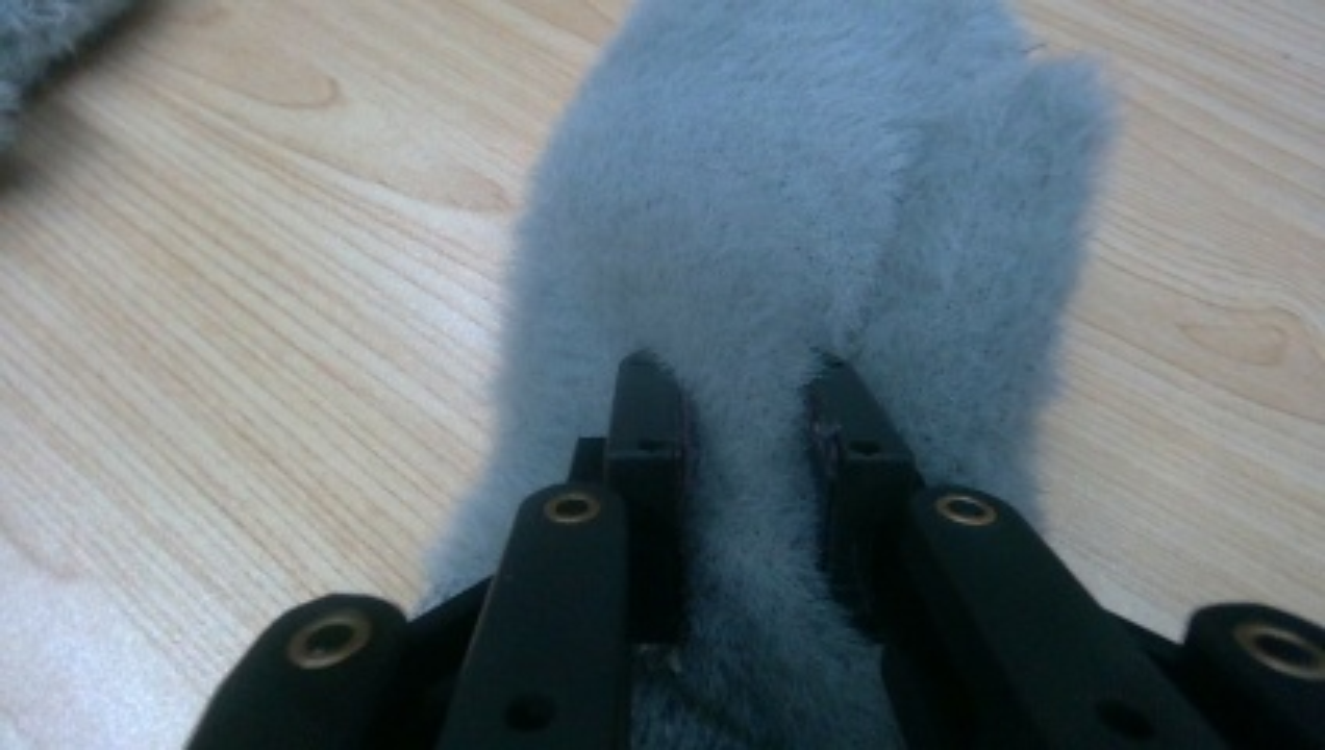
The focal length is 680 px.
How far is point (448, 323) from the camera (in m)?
0.127
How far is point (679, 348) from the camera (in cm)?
10.8
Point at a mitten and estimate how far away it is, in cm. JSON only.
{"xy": [814, 189], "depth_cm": 13.3}
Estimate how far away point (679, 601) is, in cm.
8.3
